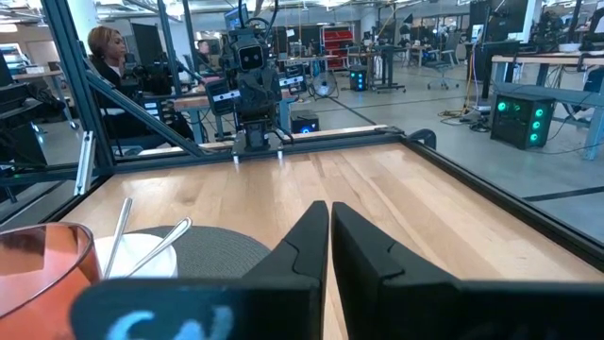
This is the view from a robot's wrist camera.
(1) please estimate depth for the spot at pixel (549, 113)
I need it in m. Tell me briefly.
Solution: 2.59 meters from the camera.
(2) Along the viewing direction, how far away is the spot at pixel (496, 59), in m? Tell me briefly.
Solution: I'd estimate 2.83 meters.
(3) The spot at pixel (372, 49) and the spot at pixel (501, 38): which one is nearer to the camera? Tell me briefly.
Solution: The spot at pixel (501, 38) is closer.
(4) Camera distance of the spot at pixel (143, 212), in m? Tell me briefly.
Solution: It's roughly 0.55 meters from the lens.
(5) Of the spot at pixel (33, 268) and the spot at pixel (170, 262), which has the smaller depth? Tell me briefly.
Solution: I'd say the spot at pixel (33, 268).
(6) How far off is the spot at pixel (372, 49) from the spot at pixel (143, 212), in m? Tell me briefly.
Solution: I'd say 4.49 meters.
